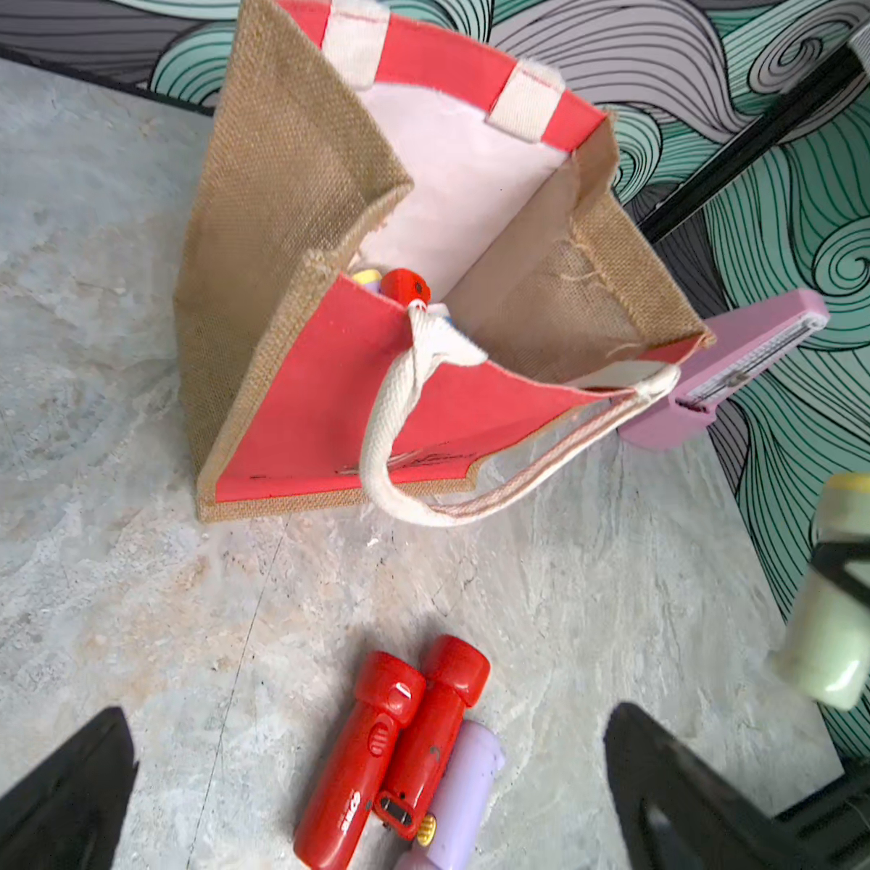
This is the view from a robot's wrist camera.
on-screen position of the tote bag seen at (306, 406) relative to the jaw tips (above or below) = above
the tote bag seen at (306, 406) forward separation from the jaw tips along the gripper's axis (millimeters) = 167
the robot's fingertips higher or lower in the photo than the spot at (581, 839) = higher
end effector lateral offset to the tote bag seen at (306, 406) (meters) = left 0.03
